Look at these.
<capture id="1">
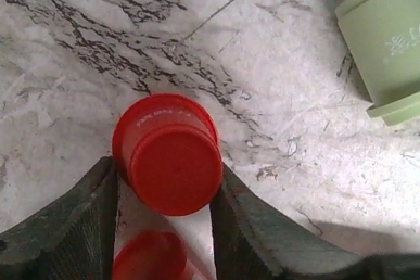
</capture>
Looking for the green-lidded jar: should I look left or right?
right
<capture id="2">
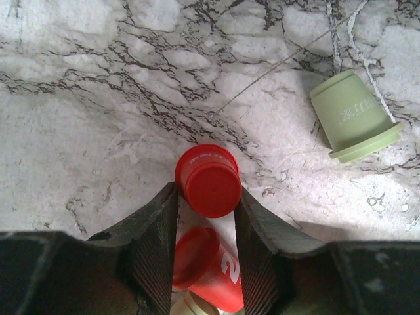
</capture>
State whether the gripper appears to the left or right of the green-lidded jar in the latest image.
left
